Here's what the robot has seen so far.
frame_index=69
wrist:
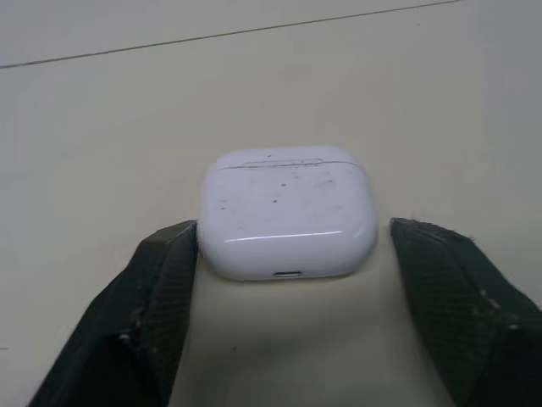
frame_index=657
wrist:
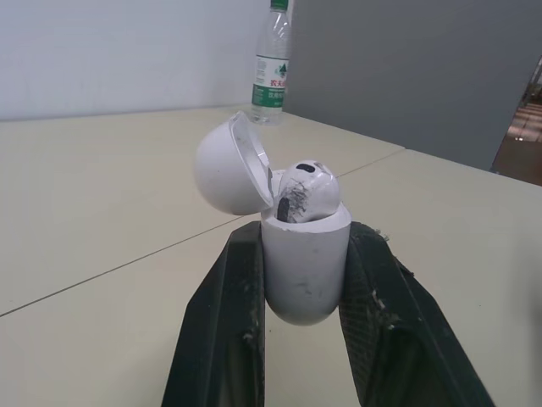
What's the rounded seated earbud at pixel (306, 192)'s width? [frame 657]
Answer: 0.5 in
